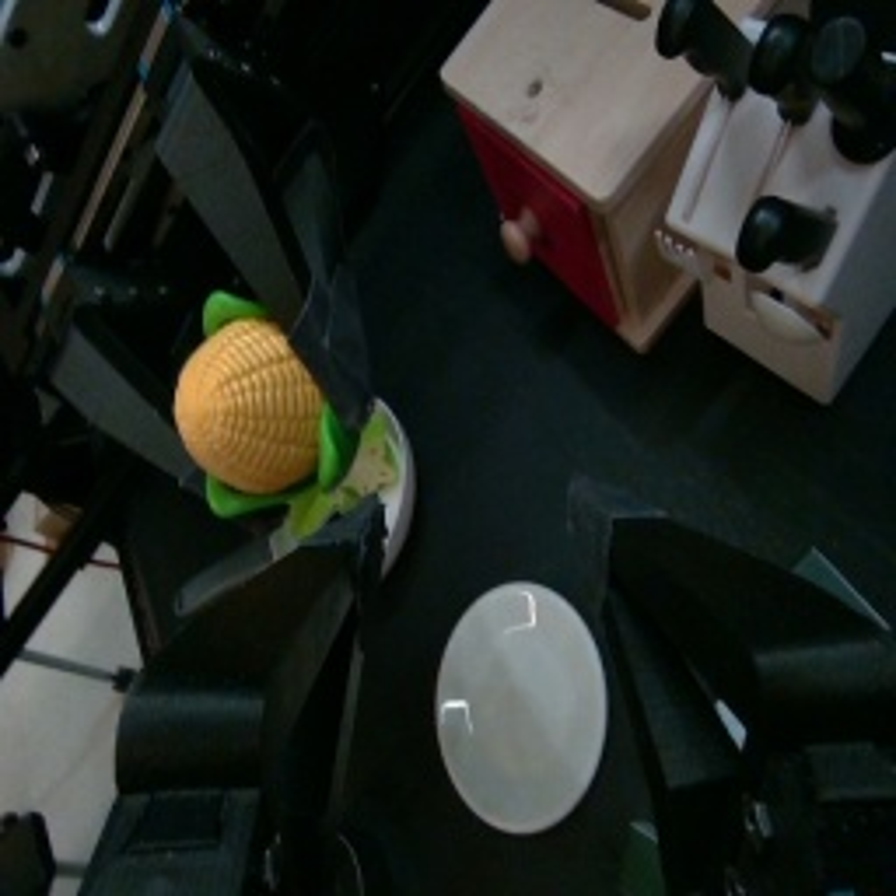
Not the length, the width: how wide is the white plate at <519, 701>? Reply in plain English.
The true width of the white plate at <519, 701> is 0.098m.
